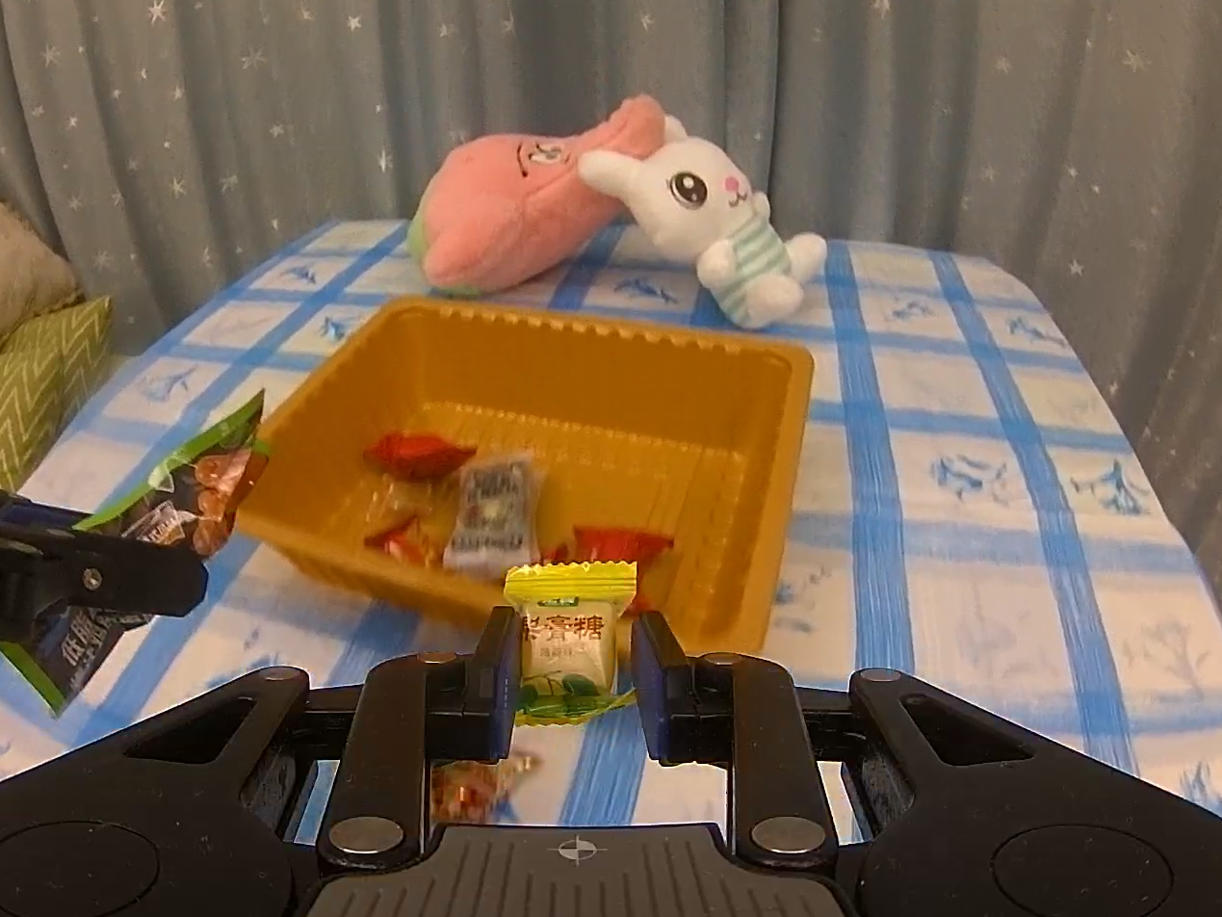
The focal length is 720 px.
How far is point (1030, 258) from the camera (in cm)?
69.4
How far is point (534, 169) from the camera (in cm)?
54.7
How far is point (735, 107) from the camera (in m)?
0.663
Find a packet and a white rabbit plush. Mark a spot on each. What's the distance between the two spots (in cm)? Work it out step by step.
Packet: at (569, 607), depth ~ 14.1 cm
White rabbit plush: at (698, 207), depth ~ 48.6 cm
Difference in the image plane ~ 22.3 cm
Depth difference = 48.6 - 14.1 = 34.5 cm
Straight-line distance = sqrt(difference in the image plane**2 + depth difference**2) = sqrt(22.3**2 + 34.5**2) = 41.1 cm
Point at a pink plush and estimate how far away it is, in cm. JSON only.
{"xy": [506, 207], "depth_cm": 53.3}
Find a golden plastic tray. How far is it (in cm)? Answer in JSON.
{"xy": [655, 429], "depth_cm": 42.6}
